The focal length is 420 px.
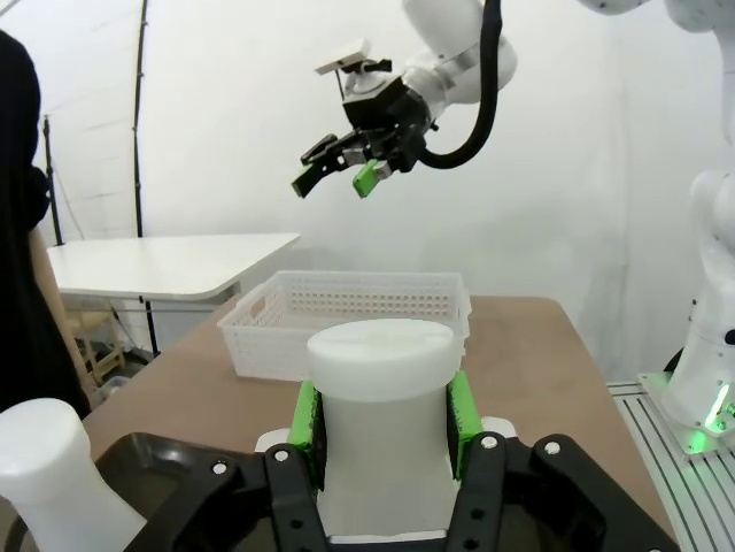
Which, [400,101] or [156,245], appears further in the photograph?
[156,245]

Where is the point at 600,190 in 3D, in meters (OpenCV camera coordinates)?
(0.789, -0.309, 1.237)

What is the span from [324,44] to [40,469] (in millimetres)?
1497

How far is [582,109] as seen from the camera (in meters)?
1.169

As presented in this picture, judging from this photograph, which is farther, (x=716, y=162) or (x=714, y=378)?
(x=716, y=162)

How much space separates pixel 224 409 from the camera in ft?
1.390

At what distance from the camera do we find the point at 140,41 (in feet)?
4.714

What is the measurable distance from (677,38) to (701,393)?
128.0 centimetres

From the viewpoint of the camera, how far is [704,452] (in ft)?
1.465

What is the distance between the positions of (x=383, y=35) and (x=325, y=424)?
142.1cm

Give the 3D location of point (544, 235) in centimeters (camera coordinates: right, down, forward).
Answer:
(60.6, -15.9, 132.8)

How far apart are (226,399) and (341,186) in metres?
1.104

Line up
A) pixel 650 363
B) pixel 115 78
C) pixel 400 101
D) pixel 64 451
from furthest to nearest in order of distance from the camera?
1. pixel 115 78
2. pixel 650 363
3. pixel 400 101
4. pixel 64 451

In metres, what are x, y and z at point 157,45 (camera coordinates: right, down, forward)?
(-0.899, -1.014, 1.428)

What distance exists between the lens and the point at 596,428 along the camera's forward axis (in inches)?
13.94

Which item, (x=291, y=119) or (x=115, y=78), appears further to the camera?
(x=115, y=78)

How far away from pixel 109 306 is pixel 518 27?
2.458 metres

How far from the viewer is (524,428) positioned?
1.220 ft

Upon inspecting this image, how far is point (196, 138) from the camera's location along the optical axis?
1.512 meters

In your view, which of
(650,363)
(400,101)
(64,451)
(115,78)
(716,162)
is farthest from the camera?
(115,78)

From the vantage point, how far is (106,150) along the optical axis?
182.7 centimetres

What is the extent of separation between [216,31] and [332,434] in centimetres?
171.0

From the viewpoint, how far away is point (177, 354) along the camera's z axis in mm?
544
